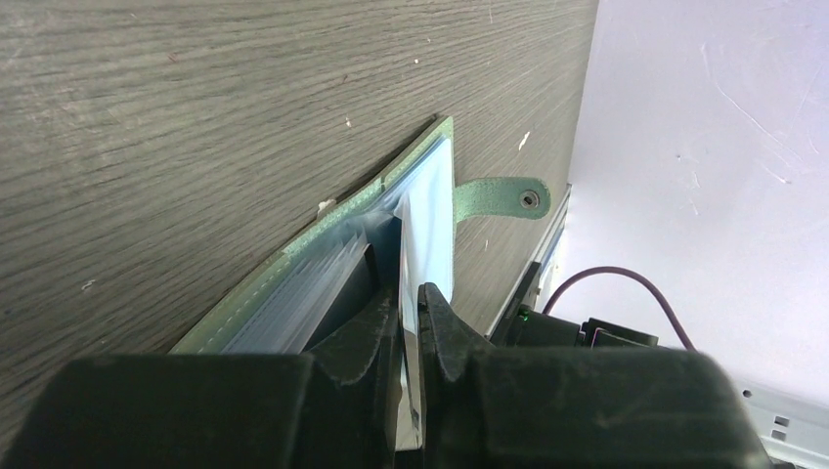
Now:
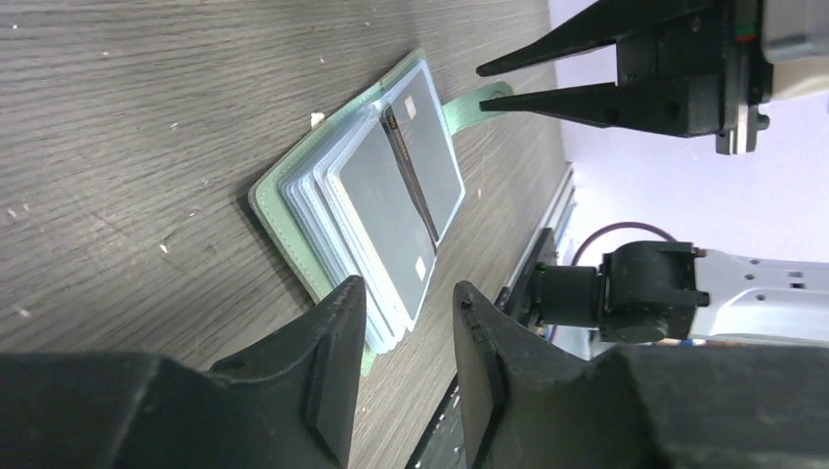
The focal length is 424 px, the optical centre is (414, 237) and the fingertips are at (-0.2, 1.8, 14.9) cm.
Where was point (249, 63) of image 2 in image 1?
[241, 147]
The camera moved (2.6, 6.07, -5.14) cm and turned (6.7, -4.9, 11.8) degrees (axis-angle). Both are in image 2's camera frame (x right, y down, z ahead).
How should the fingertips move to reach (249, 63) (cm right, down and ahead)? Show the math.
Same point in image 1: (241, 147)
Lens distortion: small
With the camera's turn undone = (241, 147) rotated by (-6.7, 4.9, -11.8) degrees = (275, 231)
Parallax in y = 231 − 63 = 168 px
Pixels from centre = 231 − 237 = -6 px
Depth = (focal length × move down − pixels from centre × move ahead) ÷ parallax = (424 × 6.07 − (-6) × (-5.14)) ÷ 168 = (2573.68 − 30.84) ÷ 168 = 2542.84 ÷ 168 = 15.1 cm
Right of the camera = (x − centre x) × depth ÷ focal length = (249 − 414) × 15.1 ÷ 424 = -5.9 cm
Down from the camera = (y − centre y) × depth ÷ focal length = (63 − 237) × 15.1 ÷ 424 = -6.2 cm
Offset = (right, down, depth) − fingertips = (-5.9, -6.2, 15.1) − (-0.2, 1.8, 14.9) = (-5.7, -8.0, 0.2) cm
Would closing now pinch that exact spot? no
